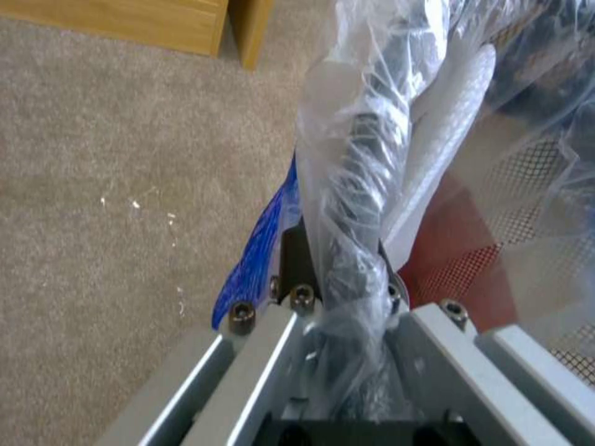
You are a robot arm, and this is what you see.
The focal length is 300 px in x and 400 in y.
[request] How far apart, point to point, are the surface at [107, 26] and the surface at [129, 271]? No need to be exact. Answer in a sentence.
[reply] The distance separating the surface at [107, 26] and the surface at [129, 271] is roughly 36 centimetres.
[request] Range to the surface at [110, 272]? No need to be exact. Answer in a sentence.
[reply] The image puts the surface at [110, 272] at a depth of 39 centimetres.
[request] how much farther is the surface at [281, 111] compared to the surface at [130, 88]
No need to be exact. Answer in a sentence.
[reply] The extra depth of the surface at [281, 111] over the surface at [130, 88] is 14 centimetres.
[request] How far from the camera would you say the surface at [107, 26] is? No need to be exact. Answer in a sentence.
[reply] The surface at [107, 26] appears at a camera distance of 54 centimetres.
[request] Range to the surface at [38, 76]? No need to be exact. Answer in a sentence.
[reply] By my estimate, the surface at [38, 76] is 46 centimetres from the camera.
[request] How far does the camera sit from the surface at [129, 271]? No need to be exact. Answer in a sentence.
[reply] From where the picture was taken, the surface at [129, 271] is about 40 centimetres away.
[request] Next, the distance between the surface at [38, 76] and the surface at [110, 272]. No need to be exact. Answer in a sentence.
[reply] The distance from the surface at [38, 76] to the surface at [110, 272] is 27 centimetres.
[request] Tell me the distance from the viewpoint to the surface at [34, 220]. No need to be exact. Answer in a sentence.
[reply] The range from the camera to the surface at [34, 220] is 38 centimetres.
